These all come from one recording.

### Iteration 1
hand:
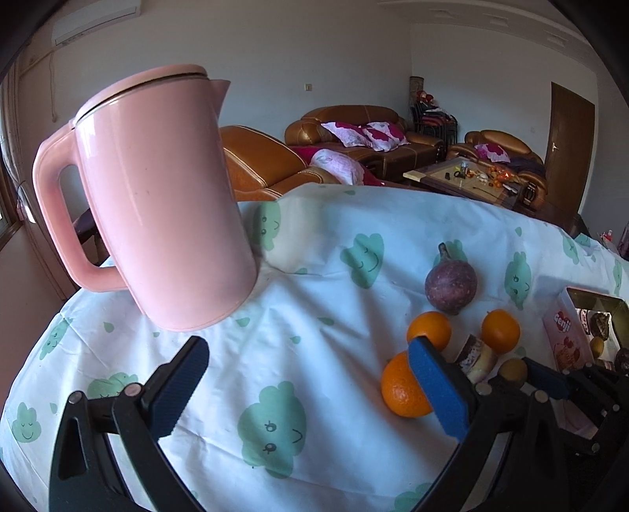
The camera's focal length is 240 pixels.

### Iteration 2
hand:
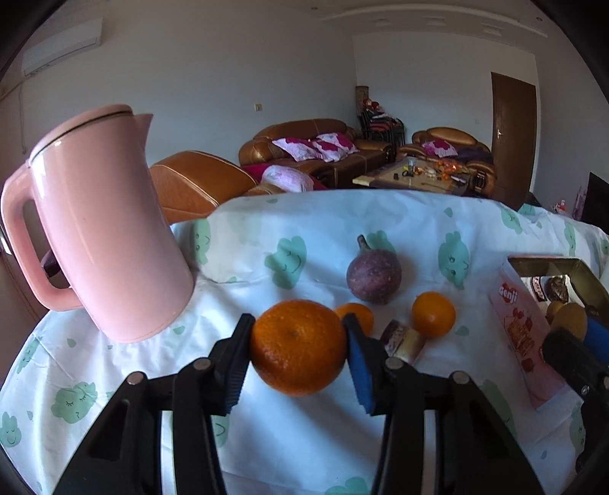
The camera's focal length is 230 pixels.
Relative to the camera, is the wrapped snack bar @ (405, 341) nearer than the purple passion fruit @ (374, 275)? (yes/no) Yes
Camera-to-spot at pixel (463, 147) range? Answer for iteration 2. ~2.56 meters
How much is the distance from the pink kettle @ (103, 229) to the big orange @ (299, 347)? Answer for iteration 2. ~0.18 meters
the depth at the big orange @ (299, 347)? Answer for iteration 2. ~0.09 meters
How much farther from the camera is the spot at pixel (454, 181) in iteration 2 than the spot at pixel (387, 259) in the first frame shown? 1.28 meters
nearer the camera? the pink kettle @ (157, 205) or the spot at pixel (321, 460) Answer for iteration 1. The spot at pixel (321, 460)
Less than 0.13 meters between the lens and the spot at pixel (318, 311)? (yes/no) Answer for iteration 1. No
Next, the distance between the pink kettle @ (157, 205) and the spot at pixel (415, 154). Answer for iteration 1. ~2.82 meters
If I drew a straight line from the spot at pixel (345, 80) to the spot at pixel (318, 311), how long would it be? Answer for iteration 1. ~3.27 meters
